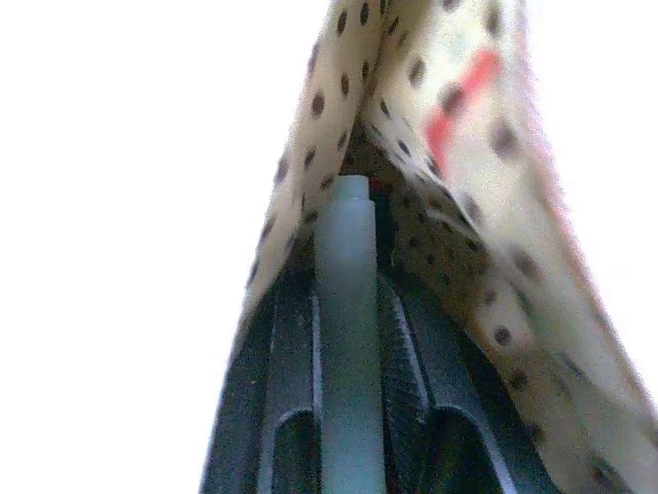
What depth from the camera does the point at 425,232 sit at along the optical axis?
96 millimetres

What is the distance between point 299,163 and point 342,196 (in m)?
0.018

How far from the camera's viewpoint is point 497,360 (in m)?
0.070

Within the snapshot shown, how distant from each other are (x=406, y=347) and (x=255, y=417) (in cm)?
2.6

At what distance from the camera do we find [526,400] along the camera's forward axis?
0.226ft

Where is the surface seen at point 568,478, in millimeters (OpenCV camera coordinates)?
(40, 38, 65)

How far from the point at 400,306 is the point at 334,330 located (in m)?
0.017

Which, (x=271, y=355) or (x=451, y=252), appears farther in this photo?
(x=451, y=252)

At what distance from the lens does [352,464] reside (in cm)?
8.1

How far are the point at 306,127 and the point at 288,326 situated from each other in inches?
1.29

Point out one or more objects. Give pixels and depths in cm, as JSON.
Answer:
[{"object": "pale slim marker", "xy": [349, 310], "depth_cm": 8.3}]

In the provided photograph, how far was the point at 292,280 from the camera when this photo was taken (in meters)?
0.080

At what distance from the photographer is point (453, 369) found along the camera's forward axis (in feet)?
0.205

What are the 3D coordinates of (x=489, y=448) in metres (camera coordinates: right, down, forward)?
(0.022, 0.027, 0.054)

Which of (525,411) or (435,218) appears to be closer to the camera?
(525,411)

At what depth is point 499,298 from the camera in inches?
2.98

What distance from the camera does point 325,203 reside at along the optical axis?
85mm
